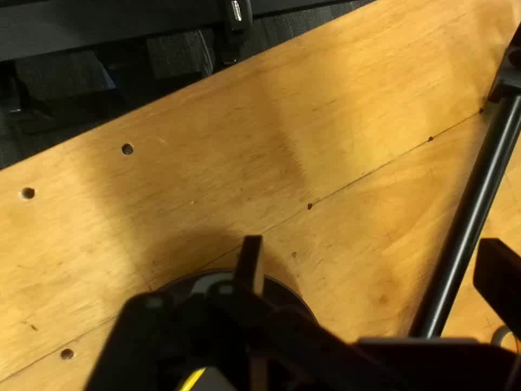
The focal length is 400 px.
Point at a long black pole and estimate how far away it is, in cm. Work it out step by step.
Pixel: (508, 121)
Endpoints: (456, 211), (484, 222)
Apparent size = sqrt((484 - 456)**2 + (222 - 211)**2) = 30 px
True size ~ 2.7 cm
Depth = focal length * true size / apparent size = 400 * 2.7 / 30 = 36.0 cm
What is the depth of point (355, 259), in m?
0.391
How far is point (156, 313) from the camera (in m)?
0.102
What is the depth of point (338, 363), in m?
0.079
